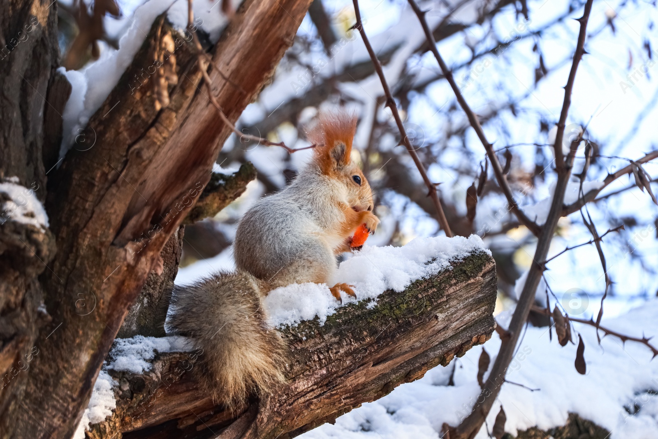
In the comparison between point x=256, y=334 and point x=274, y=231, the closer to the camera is point x=256, y=334.
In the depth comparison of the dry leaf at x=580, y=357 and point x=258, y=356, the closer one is point x=258, y=356.
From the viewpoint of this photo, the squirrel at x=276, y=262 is 0.832 meters away.
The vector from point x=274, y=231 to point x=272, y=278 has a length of 0.057 meters.
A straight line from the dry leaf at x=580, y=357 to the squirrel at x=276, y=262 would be 0.344 meters long.
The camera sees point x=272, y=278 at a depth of 0.826 meters.
